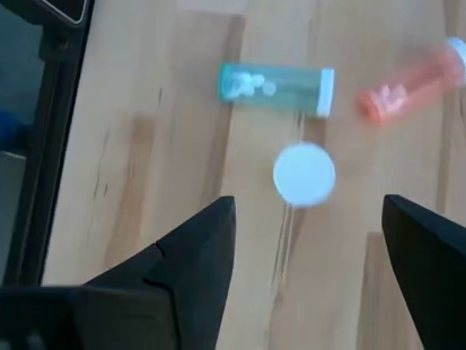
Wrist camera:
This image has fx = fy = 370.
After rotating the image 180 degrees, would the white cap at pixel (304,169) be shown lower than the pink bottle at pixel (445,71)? no
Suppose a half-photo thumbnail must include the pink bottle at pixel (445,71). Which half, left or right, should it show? right
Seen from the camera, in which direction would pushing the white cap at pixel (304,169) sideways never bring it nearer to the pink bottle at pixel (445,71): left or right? left
